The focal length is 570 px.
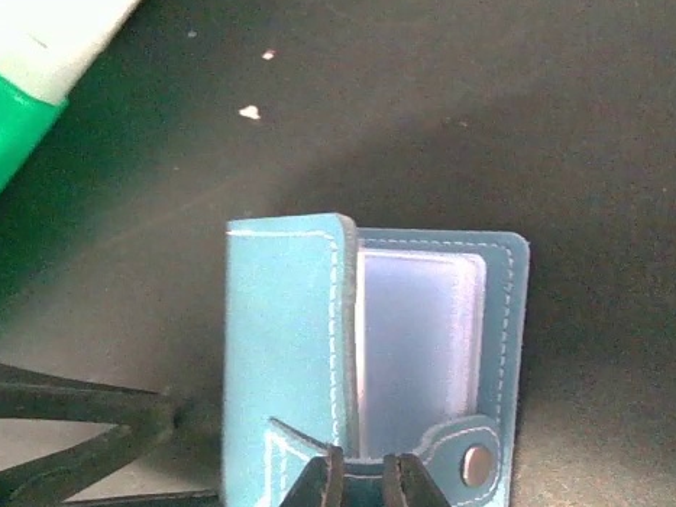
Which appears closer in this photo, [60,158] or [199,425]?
[199,425]

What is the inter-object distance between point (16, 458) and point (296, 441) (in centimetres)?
16.7

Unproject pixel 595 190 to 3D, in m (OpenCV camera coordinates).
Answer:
(0.060, -0.015, 0.131)

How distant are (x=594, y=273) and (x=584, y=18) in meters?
0.060

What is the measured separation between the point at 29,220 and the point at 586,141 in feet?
0.652

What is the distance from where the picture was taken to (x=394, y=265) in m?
0.139

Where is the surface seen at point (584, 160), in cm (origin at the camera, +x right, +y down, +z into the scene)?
(5.7, -2.2, 13.2)

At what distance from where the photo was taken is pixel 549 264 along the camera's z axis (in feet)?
0.442

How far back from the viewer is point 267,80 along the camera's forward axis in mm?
173

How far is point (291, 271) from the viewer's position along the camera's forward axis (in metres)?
0.119

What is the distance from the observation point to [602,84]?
0.131 metres

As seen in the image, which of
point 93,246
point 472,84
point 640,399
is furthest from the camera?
point 93,246

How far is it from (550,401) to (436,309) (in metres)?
0.036

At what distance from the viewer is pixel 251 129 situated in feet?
0.573

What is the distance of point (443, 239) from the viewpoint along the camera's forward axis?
14.2cm

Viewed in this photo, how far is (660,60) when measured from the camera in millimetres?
126

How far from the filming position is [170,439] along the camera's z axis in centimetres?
18.5

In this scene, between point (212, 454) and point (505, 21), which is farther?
point (212, 454)

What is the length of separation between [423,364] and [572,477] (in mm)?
45

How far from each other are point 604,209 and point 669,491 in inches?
2.55

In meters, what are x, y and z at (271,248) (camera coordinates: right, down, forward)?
(-0.015, -0.001, 0.127)

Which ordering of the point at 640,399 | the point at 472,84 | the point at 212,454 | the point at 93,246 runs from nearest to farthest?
the point at 640,399 → the point at 472,84 → the point at 212,454 → the point at 93,246

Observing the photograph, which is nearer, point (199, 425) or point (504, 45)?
point (504, 45)
